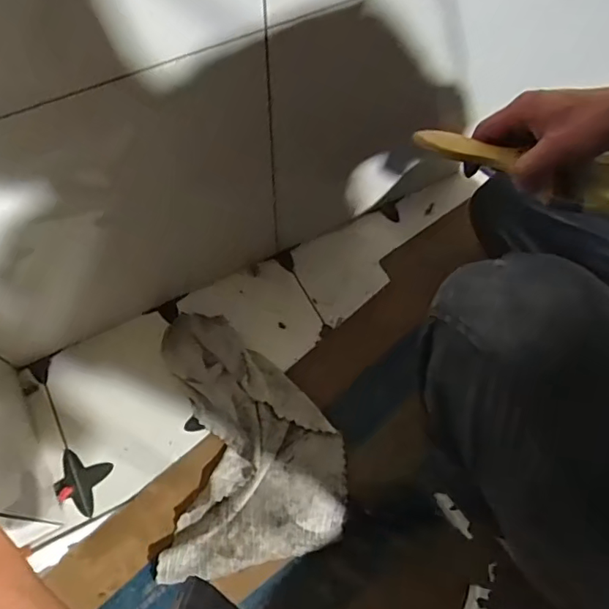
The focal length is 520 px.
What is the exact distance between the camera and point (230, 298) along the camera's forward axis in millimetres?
814

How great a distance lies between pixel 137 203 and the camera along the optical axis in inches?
26.37

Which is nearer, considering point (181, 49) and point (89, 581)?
point (181, 49)

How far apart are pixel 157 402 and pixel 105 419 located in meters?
0.072

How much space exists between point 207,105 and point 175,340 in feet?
1.115

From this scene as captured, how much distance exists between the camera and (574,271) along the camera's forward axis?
33.1 centimetres

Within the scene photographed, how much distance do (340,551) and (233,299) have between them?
0.394 meters

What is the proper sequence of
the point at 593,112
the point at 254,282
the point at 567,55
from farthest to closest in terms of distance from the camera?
the point at 567,55 → the point at 254,282 → the point at 593,112

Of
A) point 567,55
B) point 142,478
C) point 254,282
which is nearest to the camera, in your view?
point 142,478

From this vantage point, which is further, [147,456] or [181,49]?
[147,456]

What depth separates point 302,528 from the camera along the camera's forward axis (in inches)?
27.34

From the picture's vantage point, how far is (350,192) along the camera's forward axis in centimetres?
79.4

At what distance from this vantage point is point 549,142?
455 mm

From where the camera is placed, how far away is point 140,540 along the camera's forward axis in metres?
0.668

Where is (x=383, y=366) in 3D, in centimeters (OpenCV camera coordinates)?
(11.8, 9.3, 78.6)

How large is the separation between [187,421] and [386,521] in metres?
0.306

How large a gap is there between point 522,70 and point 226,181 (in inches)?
24.48

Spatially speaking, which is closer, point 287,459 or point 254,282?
point 287,459

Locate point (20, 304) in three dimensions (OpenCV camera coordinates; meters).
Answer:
(-0.383, -0.001, 0.705)

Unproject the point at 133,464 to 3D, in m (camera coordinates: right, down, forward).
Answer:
(-0.229, 0.215, 0.702)

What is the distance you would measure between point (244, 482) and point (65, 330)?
33.5 centimetres

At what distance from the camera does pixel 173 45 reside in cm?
46.1

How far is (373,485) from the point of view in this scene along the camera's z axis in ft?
2.381
